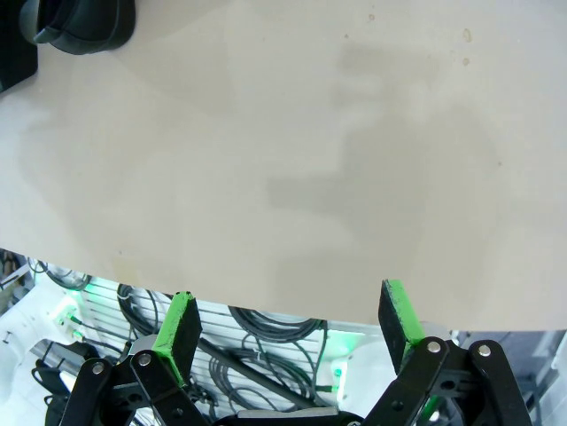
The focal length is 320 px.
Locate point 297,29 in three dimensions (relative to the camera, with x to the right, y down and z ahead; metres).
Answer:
(0.010, -0.154, 0.227)

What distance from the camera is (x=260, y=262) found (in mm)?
324

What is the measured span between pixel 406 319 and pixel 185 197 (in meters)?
0.264

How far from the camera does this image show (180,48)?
0.254m

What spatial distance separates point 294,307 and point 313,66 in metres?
0.239

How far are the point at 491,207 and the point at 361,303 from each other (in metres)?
0.159

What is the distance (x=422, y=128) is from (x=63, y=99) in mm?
395

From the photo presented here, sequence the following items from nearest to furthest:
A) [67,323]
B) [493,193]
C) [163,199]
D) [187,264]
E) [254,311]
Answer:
[493,193] < [163,199] < [187,264] < [254,311] < [67,323]

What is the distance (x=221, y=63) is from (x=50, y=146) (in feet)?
0.911

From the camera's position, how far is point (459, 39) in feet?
0.644

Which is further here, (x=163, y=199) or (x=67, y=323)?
(x=67, y=323)

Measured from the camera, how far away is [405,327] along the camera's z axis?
0.098 meters

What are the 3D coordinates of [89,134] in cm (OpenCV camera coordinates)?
(-22.6, -10.2, 31.7)

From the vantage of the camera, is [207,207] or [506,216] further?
[207,207]

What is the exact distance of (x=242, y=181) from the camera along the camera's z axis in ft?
0.963

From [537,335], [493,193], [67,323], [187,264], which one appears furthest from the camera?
[537,335]

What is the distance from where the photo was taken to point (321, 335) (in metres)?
0.536

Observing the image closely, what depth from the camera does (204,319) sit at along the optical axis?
592 mm

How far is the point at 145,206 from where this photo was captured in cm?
33.5

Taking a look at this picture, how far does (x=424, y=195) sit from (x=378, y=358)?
32.6cm

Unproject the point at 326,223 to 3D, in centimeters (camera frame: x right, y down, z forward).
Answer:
(3.8, 0.1, 28.9)

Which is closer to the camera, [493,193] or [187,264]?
[493,193]

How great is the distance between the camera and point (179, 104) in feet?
0.909
